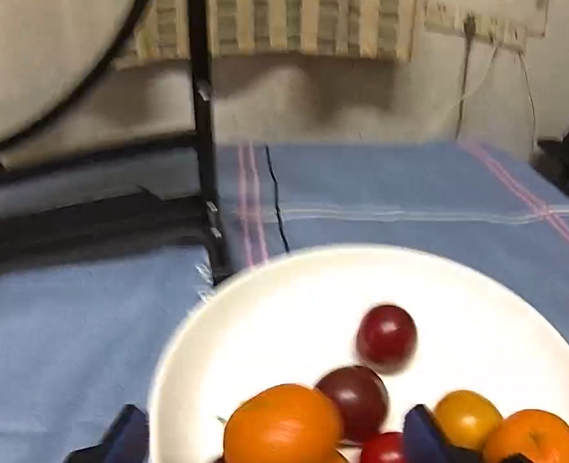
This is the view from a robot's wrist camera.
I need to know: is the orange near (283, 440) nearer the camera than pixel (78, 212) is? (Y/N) Y
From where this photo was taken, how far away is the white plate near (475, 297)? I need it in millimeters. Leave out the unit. 257
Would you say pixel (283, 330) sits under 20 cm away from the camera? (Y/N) N
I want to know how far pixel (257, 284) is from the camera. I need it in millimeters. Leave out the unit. 253
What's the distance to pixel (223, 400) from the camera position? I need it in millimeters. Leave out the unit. 199
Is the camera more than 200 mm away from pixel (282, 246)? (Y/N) Y
